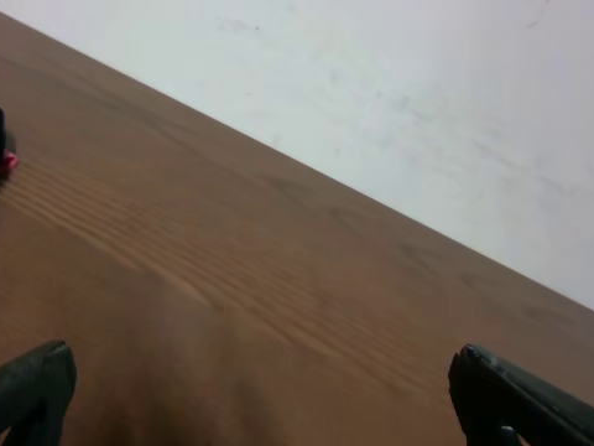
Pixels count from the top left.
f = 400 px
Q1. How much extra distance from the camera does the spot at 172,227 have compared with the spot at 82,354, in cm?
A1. 13.4

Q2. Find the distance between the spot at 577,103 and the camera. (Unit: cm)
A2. 54.1

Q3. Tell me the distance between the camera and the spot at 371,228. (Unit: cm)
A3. 55.9

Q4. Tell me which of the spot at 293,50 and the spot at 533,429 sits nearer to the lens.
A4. spot at 533,429

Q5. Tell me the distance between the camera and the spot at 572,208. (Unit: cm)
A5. 60.7

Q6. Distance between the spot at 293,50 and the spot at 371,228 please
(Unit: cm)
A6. 26.7

